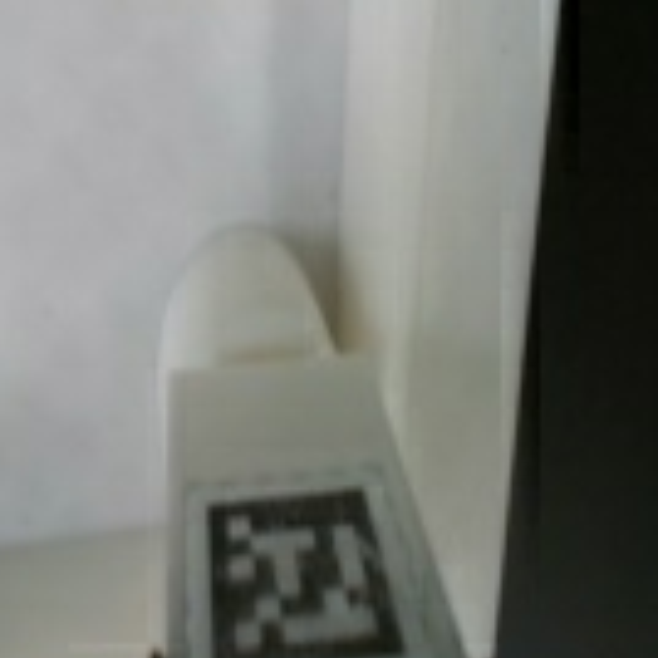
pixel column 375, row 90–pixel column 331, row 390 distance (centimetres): 4.2
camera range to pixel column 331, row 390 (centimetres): 9.8
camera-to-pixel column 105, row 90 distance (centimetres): 13.3
